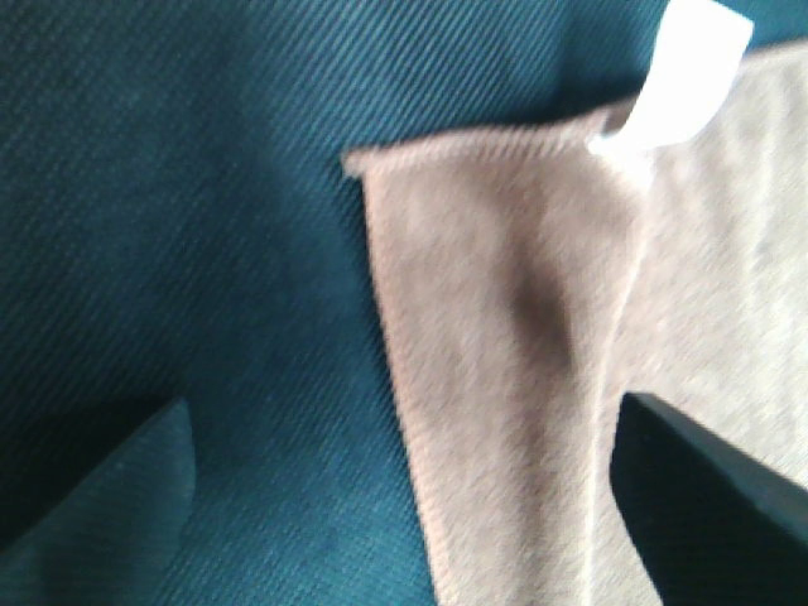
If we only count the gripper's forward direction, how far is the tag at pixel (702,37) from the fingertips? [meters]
0.060
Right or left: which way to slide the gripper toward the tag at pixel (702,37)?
right
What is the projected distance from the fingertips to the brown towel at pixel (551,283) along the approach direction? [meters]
0.034
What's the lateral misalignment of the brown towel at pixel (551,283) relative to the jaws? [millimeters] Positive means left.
-36
